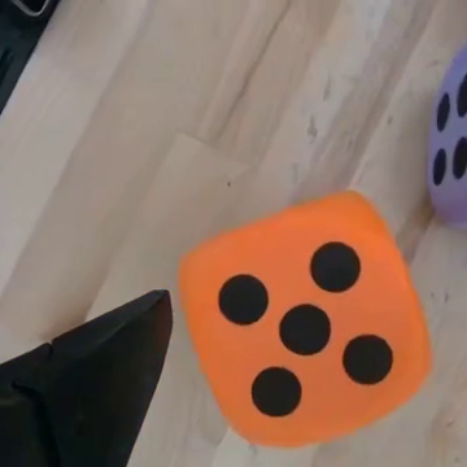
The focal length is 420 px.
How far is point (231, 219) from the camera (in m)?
0.221
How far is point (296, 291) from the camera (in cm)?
14.0
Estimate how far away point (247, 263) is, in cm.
14.1
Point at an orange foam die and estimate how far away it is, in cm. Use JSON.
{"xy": [305, 319], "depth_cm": 14.0}
